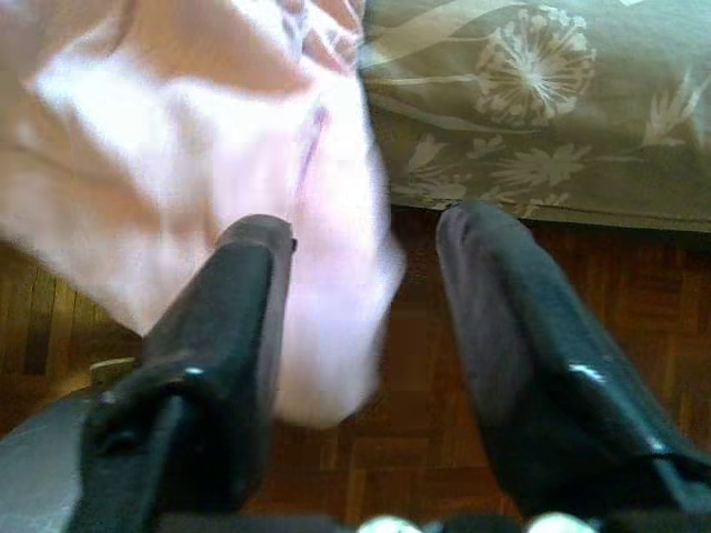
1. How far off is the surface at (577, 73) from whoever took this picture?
337 millimetres
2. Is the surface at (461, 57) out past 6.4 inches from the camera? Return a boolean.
True
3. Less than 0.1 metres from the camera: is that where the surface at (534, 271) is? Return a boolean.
True
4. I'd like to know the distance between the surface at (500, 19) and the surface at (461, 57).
37 millimetres
